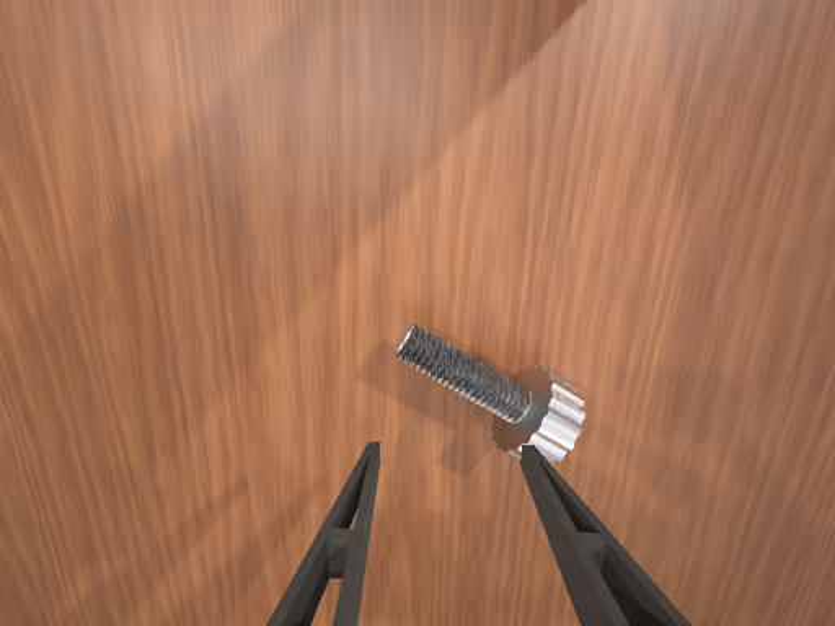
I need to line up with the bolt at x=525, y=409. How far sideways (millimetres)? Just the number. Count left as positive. -44
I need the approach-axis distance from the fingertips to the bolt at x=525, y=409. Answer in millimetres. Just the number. 73
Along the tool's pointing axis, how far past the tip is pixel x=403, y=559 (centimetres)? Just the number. 10.5
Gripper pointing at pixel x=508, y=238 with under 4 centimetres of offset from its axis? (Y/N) N
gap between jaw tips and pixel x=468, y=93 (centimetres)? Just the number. 15.7
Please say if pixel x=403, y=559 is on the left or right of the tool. left
